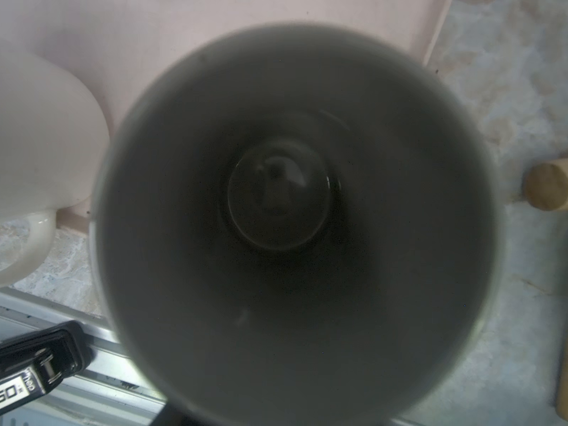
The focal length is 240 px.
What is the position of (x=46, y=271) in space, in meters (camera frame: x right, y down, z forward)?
(-0.179, 0.041, 0.166)

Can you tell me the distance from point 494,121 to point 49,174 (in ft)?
0.819

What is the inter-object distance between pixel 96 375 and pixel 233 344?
0.196 meters

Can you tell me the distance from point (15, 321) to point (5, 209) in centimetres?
14.5

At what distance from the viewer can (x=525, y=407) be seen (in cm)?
19.8

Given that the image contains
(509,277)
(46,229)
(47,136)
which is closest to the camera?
(47,136)

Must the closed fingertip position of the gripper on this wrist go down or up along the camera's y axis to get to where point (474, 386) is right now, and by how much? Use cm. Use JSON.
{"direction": "down", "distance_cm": 7.3}

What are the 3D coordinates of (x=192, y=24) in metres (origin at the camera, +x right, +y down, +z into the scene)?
(-0.055, -0.105, 0.138)

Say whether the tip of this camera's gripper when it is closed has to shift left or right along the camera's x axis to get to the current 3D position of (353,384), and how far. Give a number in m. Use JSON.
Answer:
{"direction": "right", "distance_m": 0.025}

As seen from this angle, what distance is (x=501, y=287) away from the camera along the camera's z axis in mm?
179

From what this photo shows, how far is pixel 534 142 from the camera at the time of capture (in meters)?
0.161

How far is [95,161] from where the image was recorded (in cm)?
13.4

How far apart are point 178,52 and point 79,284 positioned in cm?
17.1

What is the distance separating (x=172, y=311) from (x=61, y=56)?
0.573 feet

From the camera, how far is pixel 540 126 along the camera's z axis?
0.160 m

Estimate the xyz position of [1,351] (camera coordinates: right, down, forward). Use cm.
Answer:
(-21.1, 9.7, 16.2)

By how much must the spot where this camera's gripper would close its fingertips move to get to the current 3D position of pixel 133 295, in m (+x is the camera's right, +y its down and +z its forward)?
(-0.027, -0.032, -0.040)

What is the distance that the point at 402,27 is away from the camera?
14.2 centimetres

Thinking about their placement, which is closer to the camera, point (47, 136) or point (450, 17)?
point (47, 136)

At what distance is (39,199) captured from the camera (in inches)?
4.31

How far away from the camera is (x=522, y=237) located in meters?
0.173

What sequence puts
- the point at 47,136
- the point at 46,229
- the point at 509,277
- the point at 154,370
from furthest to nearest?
the point at 509,277 > the point at 46,229 > the point at 47,136 > the point at 154,370

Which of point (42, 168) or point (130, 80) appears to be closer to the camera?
point (42, 168)

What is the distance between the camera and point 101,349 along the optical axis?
0.587ft

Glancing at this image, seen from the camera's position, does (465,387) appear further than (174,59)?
Yes

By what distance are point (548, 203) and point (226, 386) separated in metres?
0.197

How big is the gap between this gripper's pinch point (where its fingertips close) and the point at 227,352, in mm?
30
